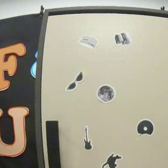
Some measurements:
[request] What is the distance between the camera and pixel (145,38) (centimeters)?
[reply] Approximately 46.6 cm.
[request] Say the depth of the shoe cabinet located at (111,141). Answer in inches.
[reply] Roughly 16.3 in.
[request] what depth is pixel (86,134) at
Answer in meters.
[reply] Somewhere near 0.420 m.
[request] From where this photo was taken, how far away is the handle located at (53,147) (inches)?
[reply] Looks like 15.7 in.
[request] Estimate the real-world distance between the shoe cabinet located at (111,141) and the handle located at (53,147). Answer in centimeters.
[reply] Approximately 13.6 cm.
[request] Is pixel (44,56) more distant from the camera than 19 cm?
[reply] Yes.
